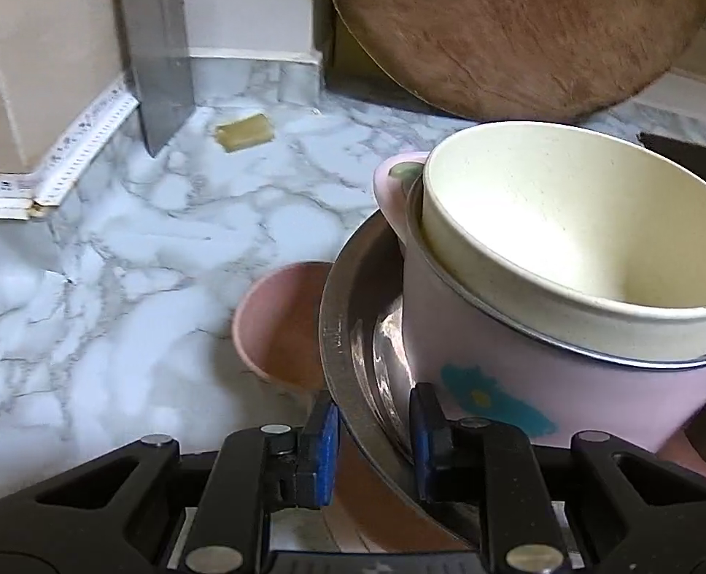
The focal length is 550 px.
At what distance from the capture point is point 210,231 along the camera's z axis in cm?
38.8

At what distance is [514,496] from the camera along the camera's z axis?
0.074 m

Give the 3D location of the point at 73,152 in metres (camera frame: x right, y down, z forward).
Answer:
(-0.203, -0.095, 0.350)

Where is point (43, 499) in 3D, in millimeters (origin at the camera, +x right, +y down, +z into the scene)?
(-49, 33, 71)

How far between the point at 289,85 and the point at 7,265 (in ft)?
1.000

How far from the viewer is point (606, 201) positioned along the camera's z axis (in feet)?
0.628

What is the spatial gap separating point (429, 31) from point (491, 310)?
1.316 ft

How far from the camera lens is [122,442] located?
26.8 cm

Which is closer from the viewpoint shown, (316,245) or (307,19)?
(316,245)

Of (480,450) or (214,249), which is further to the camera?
(214,249)

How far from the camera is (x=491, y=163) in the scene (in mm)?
180

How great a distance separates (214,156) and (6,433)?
289mm

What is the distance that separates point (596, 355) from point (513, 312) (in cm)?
2.3

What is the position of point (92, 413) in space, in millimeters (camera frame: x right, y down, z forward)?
(-147, 72, 278)

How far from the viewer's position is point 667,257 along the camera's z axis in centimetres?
17.6

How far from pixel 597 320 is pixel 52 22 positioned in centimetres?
36.0

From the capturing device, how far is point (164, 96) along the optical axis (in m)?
0.448

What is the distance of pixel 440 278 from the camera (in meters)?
0.136

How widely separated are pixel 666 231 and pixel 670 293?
24 mm

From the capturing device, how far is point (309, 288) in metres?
0.277

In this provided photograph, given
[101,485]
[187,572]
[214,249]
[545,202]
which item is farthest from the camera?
[214,249]

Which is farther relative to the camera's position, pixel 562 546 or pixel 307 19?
pixel 307 19

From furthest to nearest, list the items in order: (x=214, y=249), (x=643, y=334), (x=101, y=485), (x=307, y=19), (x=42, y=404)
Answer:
(x=307, y=19)
(x=214, y=249)
(x=42, y=404)
(x=643, y=334)
(x=101, y=485)
